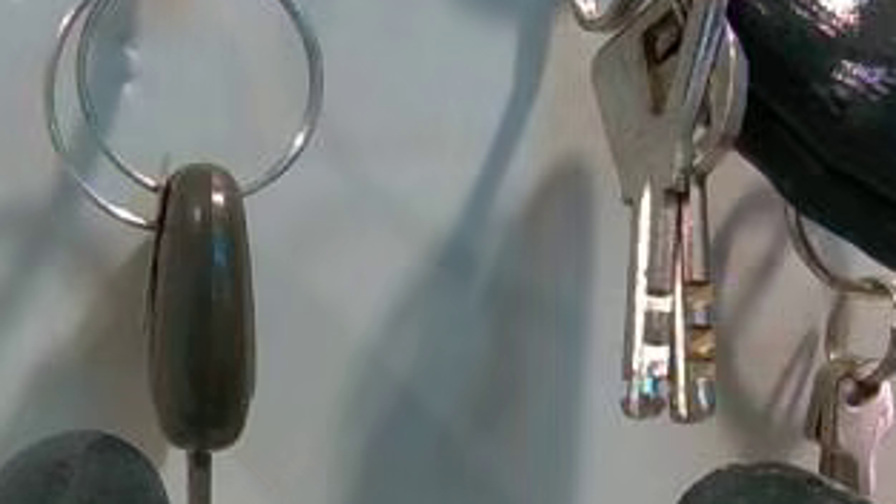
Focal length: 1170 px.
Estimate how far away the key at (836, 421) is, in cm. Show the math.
Actual size ≈ 1.5 cm
Edge pixels: (807, 413), (882, 435)
Apparent size = √((882 - 807)² + (435 - 413)²) = 78 px
Depth = focal length · actual size / apparent size = 1170 · 1.5 / 78 = 22.5 cm
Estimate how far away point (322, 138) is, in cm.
16.0
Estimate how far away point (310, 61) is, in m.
0.158
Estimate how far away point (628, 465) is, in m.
0.201
